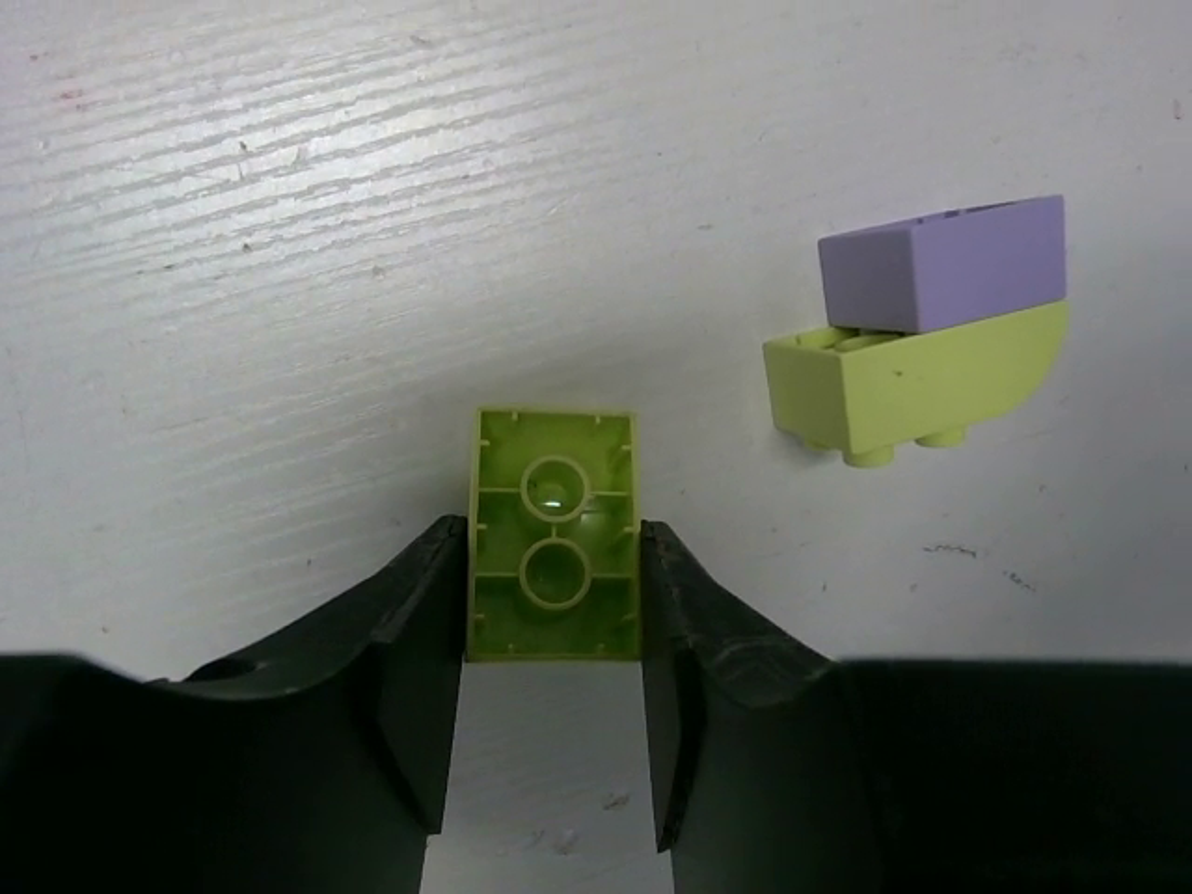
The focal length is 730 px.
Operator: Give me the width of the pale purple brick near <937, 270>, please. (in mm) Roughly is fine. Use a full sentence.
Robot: The real width of the pale purple brick near <937, 270> is roughly 20 millimetres.
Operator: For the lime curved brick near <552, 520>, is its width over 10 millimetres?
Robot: yes
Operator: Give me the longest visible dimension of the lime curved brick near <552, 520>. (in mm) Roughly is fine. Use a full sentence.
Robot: The longest visible dimension of the lime curved brick near <552, 520> is 46 millimetres.
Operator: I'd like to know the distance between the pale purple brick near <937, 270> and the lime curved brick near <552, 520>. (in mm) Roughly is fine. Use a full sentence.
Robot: The Euclidean distance from the pale purple brick near <937, 270> to the lime curved brick near <552, 520> measures 82 millimetres.
